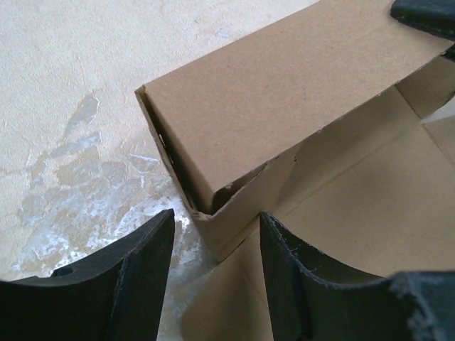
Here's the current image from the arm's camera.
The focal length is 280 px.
Query: Quick sanity check: is the box at x=231, y=116 closer than 3 cm to the end effector tips? Answer yes or no.
Result: No
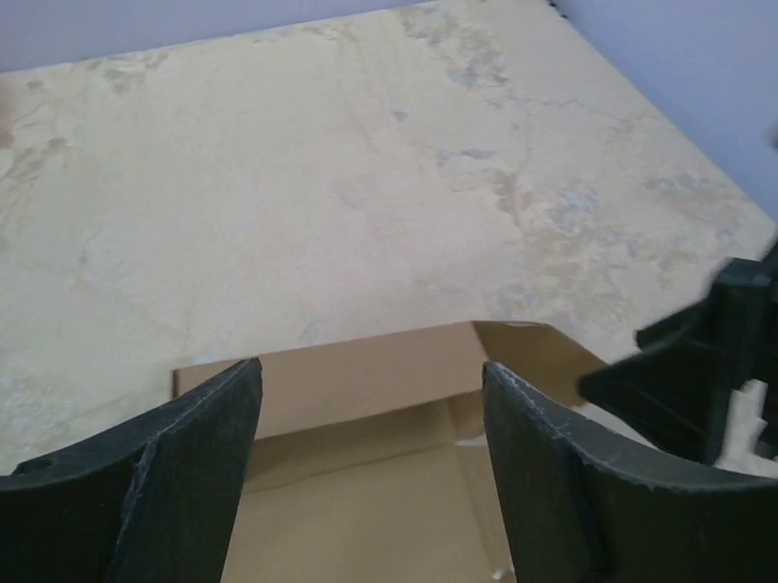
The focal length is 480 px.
Query: Quick sanity check: is the box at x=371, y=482 closer than 40 cm to the end effector tips? Answer yes or no.
Result: Yes
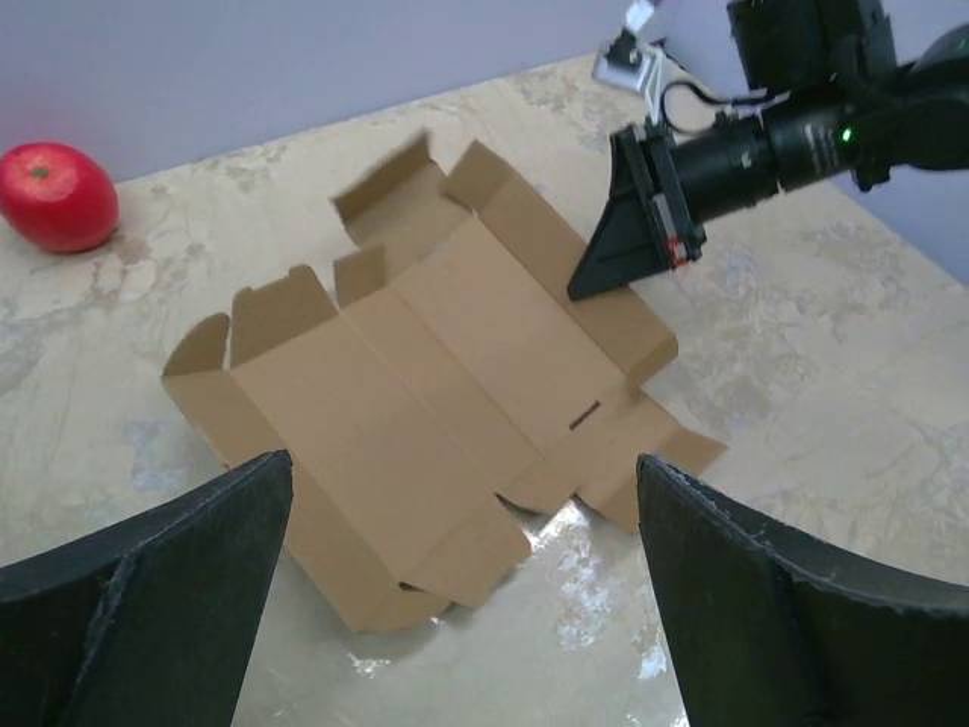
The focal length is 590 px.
Query: Quick sanity check: is the box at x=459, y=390 closer than 60 cm to the end effector tips? Answer yes or no.
Result: Yes
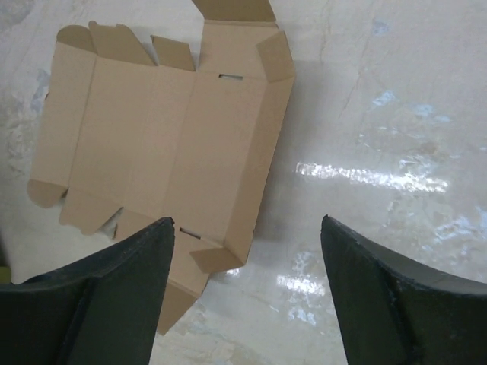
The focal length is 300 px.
Query: Quick sanity check: is the paper box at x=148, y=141 closer than 30 cm to the end effector tips? Answer yes or no.
Result: Yes
